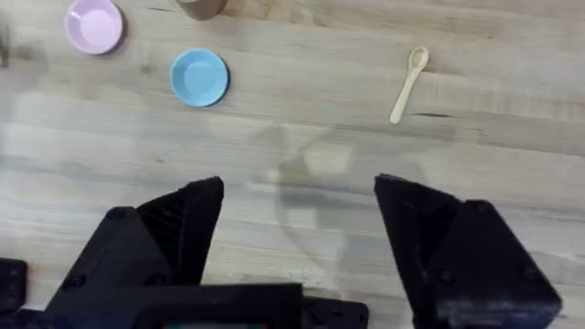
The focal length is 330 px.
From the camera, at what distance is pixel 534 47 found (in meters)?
0.46

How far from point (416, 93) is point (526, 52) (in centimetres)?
16.0

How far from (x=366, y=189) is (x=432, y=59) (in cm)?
20.1

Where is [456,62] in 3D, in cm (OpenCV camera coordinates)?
(22.1, -13.4, 46.1)

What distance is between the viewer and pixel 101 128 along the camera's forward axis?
47.4cm

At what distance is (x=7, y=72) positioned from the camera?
47.2cm

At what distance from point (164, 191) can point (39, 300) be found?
0.25 meters

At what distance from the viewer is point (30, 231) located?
1.584 ft

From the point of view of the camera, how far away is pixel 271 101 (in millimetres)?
468

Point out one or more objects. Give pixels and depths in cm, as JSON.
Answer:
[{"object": "spoon", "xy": [409, 84], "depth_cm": 46.0}]

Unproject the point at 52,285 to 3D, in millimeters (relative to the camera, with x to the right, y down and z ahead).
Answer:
(-355, 183, 486)

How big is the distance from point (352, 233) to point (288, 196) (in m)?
0.10

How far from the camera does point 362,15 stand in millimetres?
460

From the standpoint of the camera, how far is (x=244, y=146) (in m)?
0.47

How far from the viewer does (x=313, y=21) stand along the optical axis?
1.514 ft
